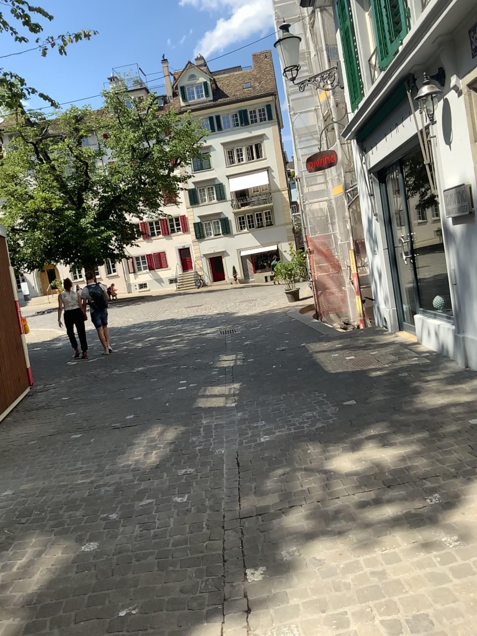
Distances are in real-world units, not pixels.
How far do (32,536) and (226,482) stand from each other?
1.23 meters

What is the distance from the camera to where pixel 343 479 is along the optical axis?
10.7ft

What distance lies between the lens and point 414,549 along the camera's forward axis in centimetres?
238

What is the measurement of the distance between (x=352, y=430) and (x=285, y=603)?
202 cm

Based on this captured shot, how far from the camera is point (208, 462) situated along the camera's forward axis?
398 cm

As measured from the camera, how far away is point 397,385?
500 cm

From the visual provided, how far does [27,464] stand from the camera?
441 cm

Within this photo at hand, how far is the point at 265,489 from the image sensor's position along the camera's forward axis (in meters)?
3.35

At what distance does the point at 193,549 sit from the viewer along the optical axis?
2.77 meters

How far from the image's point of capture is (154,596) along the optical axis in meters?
2.42

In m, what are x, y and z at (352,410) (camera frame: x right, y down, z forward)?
(0.97, 0.80, 4.55)

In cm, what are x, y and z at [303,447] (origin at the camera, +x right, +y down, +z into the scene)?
(47, 97, 393)

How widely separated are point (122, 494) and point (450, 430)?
2.28 m

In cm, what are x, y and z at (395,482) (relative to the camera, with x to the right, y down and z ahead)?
(90, 96, 307)

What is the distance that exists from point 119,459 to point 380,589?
2596 millimetres

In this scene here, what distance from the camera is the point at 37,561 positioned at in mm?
2873
